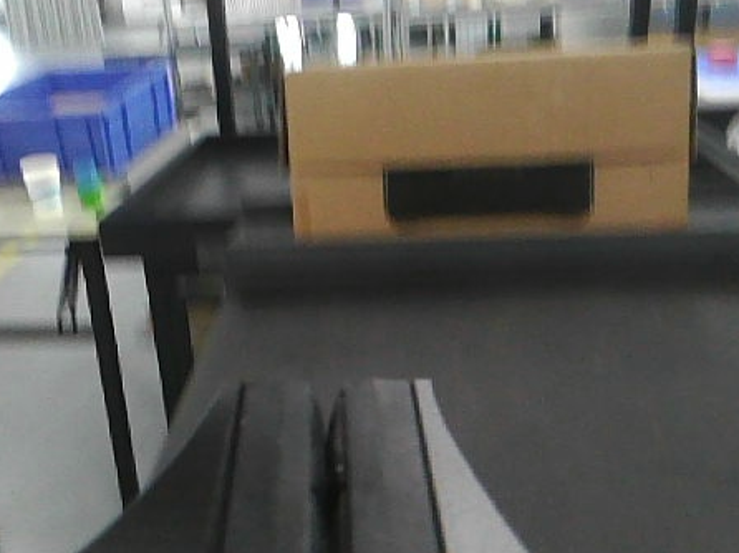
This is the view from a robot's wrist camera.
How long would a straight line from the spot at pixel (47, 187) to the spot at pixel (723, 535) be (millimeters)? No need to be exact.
1174 millimetres
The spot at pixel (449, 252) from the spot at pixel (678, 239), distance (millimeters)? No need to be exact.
255 millimetres
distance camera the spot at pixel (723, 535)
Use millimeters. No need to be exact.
619 millimetres
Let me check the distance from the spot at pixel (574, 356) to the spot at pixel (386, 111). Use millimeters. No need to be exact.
330 millimetres
